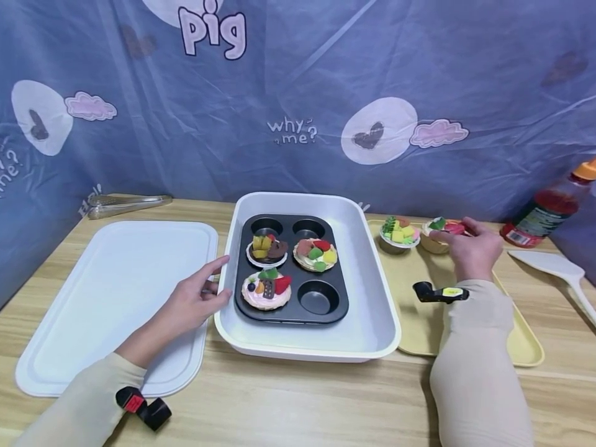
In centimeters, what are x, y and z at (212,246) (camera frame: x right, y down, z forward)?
(-16.9, 5.1, 55.1)

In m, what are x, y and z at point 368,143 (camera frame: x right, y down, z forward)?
(0.121, -0.156, 0.529)

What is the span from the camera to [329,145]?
53.1 cm

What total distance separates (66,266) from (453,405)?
61.9 cm

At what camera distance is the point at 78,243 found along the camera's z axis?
515mm

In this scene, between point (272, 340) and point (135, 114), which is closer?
point (272, 340)

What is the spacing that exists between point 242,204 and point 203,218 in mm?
110

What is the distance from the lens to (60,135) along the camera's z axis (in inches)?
18.25

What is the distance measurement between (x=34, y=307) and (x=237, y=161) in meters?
0.445

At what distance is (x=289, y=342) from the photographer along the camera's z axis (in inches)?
16.53

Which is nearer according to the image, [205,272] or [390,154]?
[205,272]

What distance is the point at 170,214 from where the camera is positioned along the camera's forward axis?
1.983ft

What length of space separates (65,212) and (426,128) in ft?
2.221

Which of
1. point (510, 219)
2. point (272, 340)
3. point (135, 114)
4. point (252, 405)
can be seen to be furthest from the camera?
point (510, 219)

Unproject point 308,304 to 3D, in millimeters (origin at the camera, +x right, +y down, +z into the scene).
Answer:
(14, 142, 460)

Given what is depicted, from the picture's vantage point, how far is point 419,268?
577mm

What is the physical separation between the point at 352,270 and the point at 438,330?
0.159 metres

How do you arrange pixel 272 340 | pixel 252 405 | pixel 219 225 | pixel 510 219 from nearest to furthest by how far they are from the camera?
pixel 252 405 < pixel 272 340 < pixel 219 225 < pixel 510 219

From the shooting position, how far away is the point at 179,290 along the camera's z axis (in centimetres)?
37.2

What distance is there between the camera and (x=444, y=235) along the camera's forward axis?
546mm

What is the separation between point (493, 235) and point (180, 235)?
0.545 metres

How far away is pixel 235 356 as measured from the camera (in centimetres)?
40.9

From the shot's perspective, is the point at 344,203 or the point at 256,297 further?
the point at 344,203
